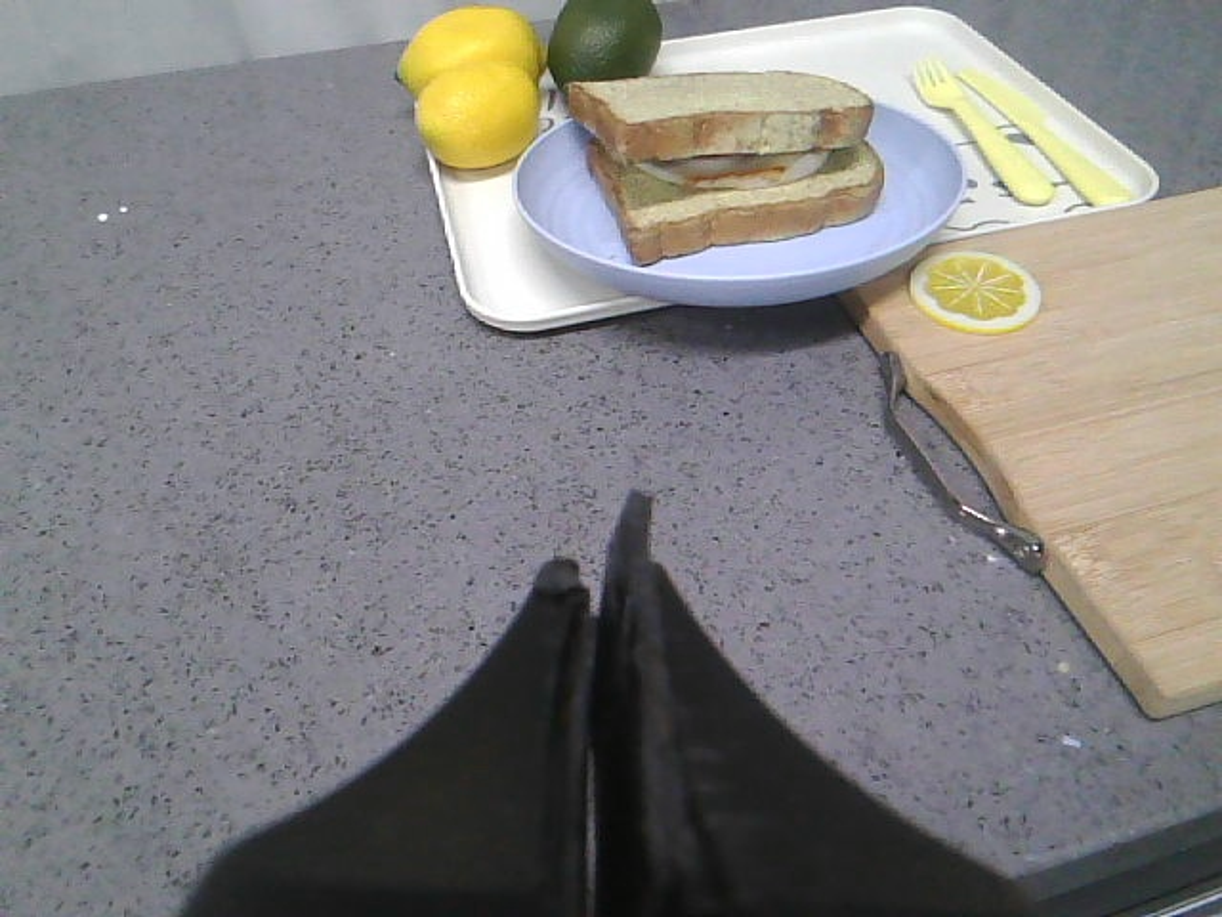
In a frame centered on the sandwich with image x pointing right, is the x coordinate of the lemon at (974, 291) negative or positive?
positive

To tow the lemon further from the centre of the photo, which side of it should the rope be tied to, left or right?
right

